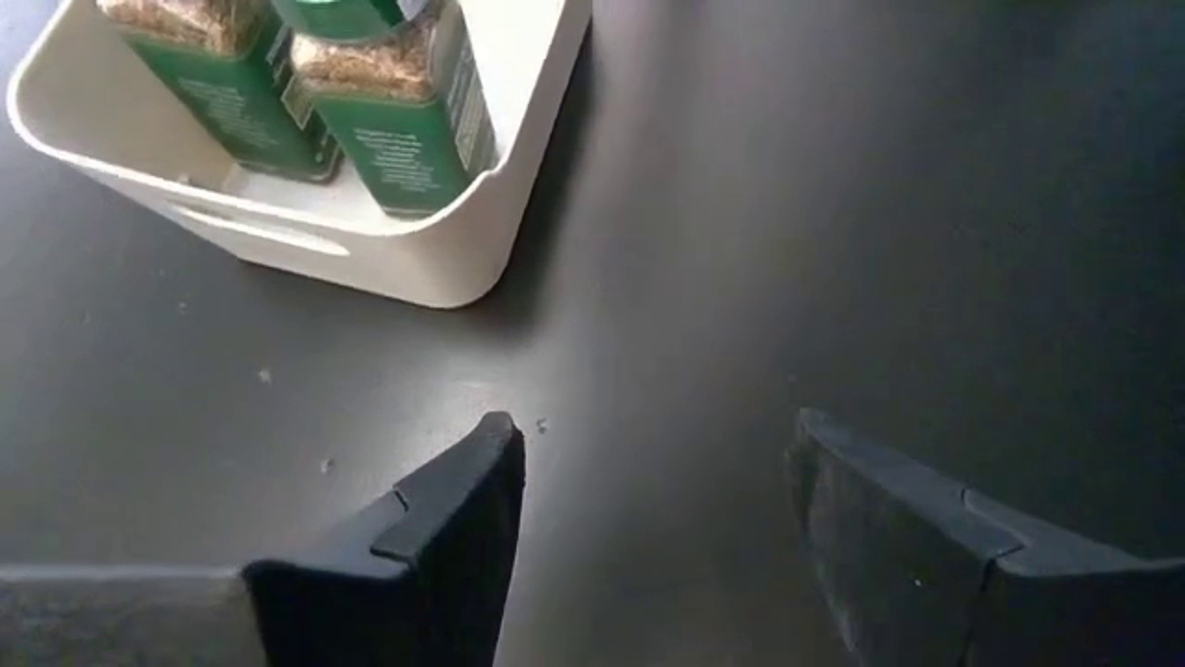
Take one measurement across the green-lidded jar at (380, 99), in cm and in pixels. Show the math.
Real span ≈ 5.0 cm
Edge pixels: (323, 116), (476, 72)
Span in pixels = sqrt((476 - 323)^2 + (116 - 72)^2) = 159 px
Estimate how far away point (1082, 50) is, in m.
0.285
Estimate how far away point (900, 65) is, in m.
0.280
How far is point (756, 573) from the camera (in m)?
0.213
